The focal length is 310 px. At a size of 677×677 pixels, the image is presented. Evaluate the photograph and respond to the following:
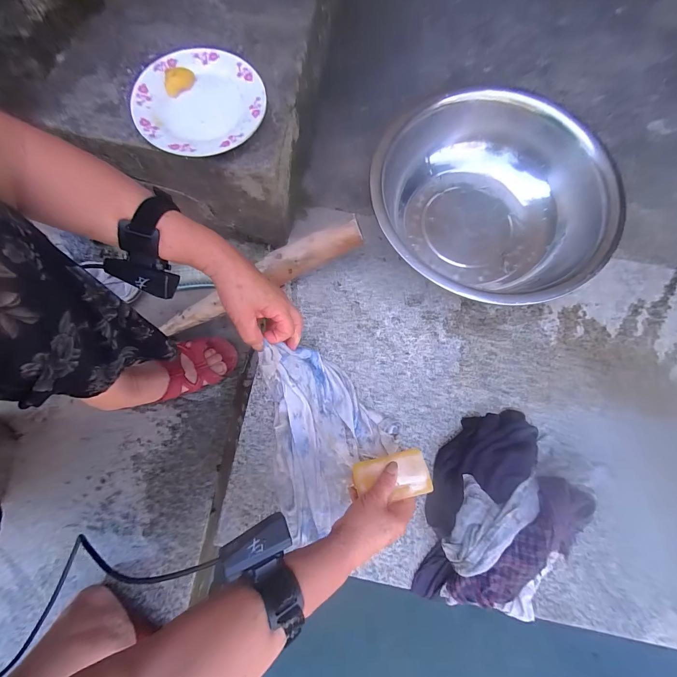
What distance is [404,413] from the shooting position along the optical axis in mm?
512

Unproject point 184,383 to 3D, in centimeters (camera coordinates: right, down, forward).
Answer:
(-27.4, 8.0, 55.0)

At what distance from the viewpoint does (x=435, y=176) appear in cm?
58.6

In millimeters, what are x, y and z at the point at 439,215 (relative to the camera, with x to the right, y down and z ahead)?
(193, -235, 589)

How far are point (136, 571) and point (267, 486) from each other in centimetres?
30.1

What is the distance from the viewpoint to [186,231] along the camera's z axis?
32.1 centimetres

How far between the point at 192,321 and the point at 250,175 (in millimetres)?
280

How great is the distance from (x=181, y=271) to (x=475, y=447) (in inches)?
23.18

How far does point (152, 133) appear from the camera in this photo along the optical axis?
40.3 centimetres

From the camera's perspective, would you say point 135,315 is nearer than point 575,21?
Yes

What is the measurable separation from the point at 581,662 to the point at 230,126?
4.596 ft

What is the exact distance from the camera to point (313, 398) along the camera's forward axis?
0.50 m

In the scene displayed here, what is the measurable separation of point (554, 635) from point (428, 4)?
1.62 meters

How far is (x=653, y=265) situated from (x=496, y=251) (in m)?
0.29

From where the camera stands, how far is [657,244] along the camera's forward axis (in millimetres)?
581

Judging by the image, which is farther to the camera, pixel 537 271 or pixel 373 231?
pixel 373 231

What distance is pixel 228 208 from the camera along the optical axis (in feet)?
1.70

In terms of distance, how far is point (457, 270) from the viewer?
1.843 ft

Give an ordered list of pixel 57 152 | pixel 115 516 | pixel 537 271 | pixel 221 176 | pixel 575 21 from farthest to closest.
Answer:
pixel 575 21 → pixel 115 516 → pixel 537 271 → pixel 221 176 → pixel 57 152

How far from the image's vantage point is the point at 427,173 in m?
0.57

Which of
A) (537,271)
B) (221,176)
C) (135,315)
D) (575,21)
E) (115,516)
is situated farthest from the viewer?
(575,21)

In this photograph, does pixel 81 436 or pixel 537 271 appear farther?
pixel 81 436

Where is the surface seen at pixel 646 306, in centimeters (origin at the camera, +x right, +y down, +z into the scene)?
(55.3, -5.8, 55.4)
